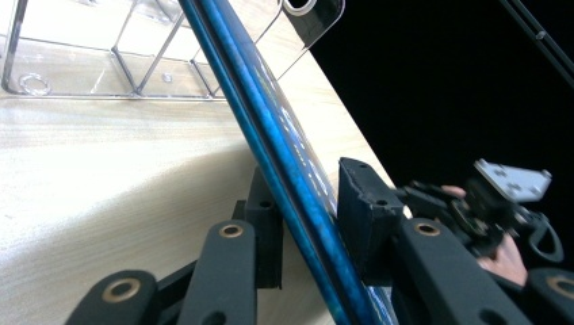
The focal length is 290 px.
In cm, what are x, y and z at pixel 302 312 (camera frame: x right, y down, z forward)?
(1.3, 12.5, 24.6)

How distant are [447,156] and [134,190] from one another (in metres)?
1.181

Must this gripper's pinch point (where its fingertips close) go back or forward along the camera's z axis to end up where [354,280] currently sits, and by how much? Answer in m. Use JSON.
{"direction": "back", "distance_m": 0.035}

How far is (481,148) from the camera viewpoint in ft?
3.500

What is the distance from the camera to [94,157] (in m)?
0.189

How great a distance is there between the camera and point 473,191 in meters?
0.324

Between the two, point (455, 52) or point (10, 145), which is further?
point (455, 52)

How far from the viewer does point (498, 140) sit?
1.033 metres

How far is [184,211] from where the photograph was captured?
216 millimetres

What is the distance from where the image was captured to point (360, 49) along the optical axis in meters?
1.230

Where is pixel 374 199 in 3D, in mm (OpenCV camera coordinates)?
(23, 10, 79)

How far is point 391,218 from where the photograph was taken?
75mm

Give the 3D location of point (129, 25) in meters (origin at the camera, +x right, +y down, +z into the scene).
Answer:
(-0.147, -0.128, 0.271)

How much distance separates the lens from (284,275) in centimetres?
25.2

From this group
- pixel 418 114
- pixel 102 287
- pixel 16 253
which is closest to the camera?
pixel 102 287

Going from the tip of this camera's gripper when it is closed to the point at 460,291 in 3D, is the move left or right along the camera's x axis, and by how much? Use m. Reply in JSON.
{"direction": "right", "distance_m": 0.022}

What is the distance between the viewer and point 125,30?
26.4 cm

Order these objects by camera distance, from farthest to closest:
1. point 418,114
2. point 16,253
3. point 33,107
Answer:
1. point 418,114
2. point 33,107
3. point 16,253

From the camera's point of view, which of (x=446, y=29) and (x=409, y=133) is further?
(x=409, y=133)

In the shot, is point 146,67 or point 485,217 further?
point 485,217

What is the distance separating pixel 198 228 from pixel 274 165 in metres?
0.155

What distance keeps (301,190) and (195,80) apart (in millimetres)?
257

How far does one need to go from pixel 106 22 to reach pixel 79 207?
0.174 metres

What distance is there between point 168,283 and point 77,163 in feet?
0.513

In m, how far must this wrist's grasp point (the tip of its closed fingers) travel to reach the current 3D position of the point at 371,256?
0.041

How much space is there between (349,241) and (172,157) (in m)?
0.183

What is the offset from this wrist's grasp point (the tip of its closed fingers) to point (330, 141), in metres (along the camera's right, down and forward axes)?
(0.059, -0.041, 0.345)
